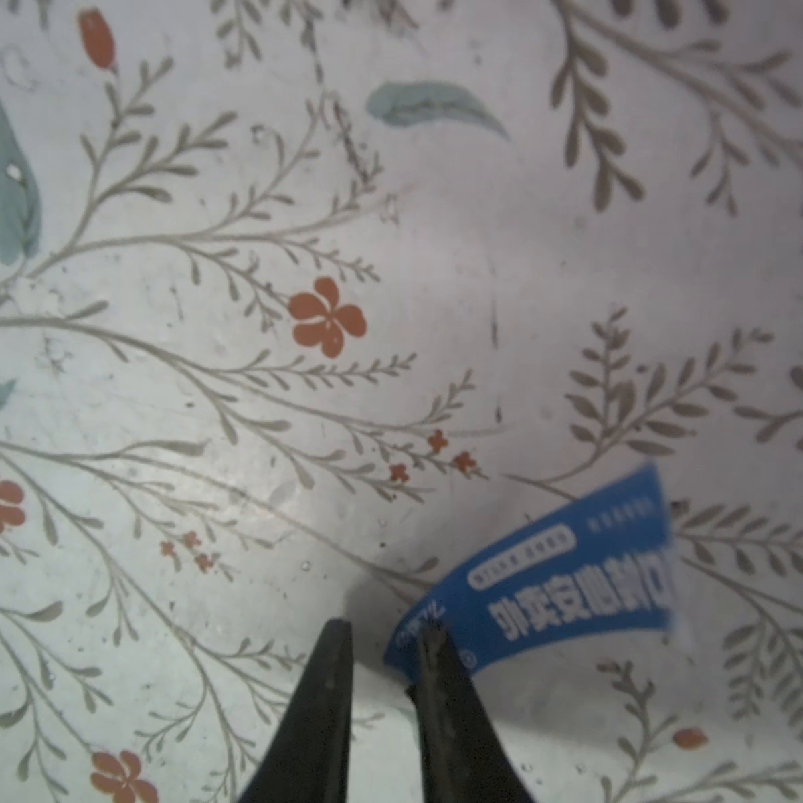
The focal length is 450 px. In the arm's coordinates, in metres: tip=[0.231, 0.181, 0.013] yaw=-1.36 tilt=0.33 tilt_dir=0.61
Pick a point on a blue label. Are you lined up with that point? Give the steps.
Blue label: pixel (575, 575)
Going straight down, the gripper lands at: (390, 637)
Offset right in the image ≈ 0.037 m
Offset up in the image ≈ 0.017 m
Image right, in the arm's axes = (cos(yaw), sin(yaw)) = (cos(-1.36), sin(-1.36)) = (0.209, -0.978)
Image up, in the arm's axes = (-sin(yaw), cos(yaw)) = (0.978, 0.209)
Move = offset right × image right + offset up × image up = 0.037 × (0.209, -0.978) + 0.017 × (0.978, 0.209) = (0.024, -0.033) m
Target = tip + move = (0.231, 0.181) + (0.024, -0.033) = (0.255, 0.148) m
Length of the move = √(0.024² + (-0.033)²) = 0.041 m
Lined up (within 0.02 m)? 0.041 ≥ 0.02, so no
